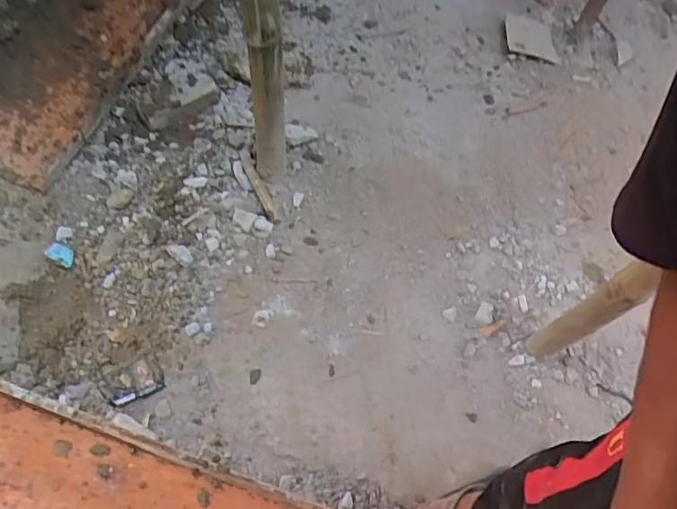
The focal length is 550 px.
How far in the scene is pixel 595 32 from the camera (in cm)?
164.1

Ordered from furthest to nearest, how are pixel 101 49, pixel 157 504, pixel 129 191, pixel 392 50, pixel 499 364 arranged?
pixel 392 50 > pixel 101 49 > pixel 129 191 > pixel 499 364 > pixel 157 504

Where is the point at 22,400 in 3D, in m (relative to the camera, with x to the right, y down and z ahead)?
(-0.560, 0.259, 0.977)

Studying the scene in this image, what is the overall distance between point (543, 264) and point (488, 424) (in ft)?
1.35

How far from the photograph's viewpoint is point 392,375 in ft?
3.84

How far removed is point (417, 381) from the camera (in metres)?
1.17

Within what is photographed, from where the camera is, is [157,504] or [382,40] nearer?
[157,504]

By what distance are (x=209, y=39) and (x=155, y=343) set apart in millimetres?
1066

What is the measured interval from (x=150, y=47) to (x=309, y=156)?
600 mm

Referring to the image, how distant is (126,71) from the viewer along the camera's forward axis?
151.8 cm

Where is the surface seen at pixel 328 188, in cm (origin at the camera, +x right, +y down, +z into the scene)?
(-2.6, -16.8, 140.0)

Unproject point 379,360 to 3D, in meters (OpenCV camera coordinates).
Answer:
(0.088, 0.226, 1.181)

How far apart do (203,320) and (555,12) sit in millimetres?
1401

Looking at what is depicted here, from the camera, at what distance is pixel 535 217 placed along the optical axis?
4.543 feet

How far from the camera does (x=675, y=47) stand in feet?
5.54

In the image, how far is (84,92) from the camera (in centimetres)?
142.4

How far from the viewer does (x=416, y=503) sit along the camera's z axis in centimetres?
103.6

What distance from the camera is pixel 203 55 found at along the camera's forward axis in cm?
169.0

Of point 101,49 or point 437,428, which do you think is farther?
point 101,49

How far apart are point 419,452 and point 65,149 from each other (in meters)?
1.08

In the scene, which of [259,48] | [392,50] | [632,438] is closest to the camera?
[632,438]

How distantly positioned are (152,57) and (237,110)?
31.8cm

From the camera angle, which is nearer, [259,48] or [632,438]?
[632,438]
